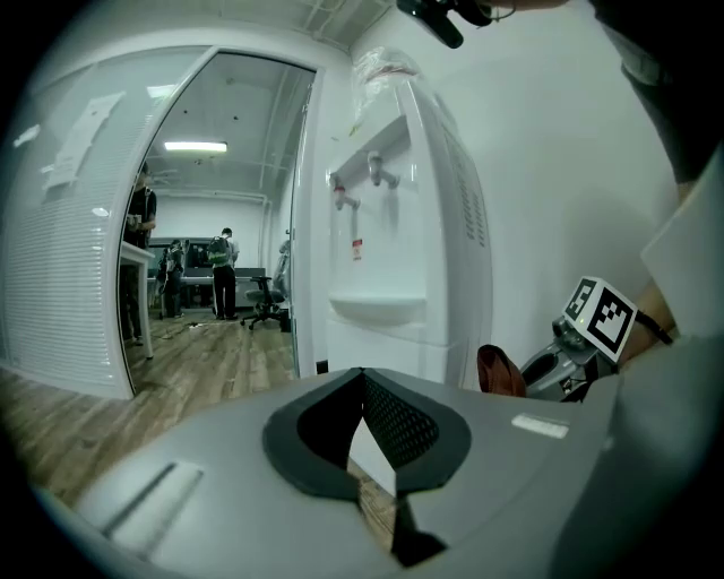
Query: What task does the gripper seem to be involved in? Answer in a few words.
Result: Approaching a water dispenser
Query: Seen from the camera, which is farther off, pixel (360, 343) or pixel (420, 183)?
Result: For pixel (360, 343) versus pixel (420, 183), the deeper object is pixel (360, 343).
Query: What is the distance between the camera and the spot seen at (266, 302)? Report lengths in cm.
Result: From the viewpoint of this photo, the spot seen at (266, 302) is 207.8 centimetres away.
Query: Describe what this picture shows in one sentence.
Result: A fisheye view from a grey gripper with black jaws shows a white water dispenser beside an open doorway, with people standing in a room with a wood-look floor beyond.
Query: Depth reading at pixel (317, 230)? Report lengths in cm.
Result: The distance from the camera to pixel (317, 230) is 79.2 centimetres.
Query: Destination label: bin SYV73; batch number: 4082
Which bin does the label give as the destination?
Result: The label gives bin SYV73 as the destination.
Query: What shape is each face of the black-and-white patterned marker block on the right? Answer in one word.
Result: Square
